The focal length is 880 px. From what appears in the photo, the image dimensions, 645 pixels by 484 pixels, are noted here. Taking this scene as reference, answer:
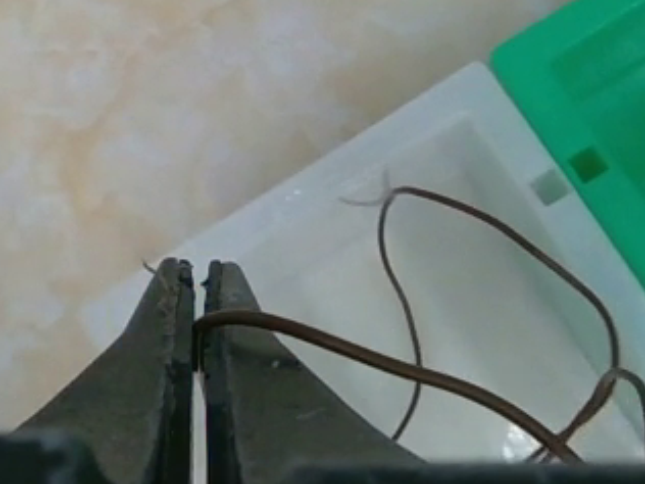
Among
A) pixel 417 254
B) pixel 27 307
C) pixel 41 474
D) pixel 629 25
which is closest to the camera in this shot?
pixel 41 474

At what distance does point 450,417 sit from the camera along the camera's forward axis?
11.20 inches

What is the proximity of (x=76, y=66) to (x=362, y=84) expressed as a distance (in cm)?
10.7

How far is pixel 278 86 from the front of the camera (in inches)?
11.97

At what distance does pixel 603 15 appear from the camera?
0.696 ft

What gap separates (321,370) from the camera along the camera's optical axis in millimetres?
292

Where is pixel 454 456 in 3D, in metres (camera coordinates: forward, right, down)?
(0.284, 0.039, 0.065)

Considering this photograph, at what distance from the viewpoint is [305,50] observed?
0.997 ft

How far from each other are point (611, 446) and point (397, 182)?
0.111m

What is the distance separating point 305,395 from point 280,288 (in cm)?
20.6

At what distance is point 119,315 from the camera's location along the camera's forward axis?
0.731 ft

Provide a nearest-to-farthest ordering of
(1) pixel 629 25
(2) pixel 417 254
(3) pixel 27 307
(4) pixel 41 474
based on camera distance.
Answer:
(4) pixel 41 474 → (1) pixel 629 25 → (2) pixel 417 254 → (3) pixel 27 307

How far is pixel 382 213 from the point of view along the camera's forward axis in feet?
0.947

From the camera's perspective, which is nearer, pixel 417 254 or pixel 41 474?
pixel 41 474

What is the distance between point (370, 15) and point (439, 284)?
3.69 inches

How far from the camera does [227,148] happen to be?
1.000 feet

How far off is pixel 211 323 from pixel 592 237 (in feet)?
0.403

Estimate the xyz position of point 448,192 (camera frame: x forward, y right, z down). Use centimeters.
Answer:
(28.7, 3.9, -1.6)

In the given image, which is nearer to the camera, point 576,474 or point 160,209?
point 576,474

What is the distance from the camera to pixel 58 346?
308mm

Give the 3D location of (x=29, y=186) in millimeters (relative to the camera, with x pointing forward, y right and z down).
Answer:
(315, -108, -20)

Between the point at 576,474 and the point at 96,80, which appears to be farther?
the point at 96,80

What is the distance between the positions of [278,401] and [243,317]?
0.96 inches
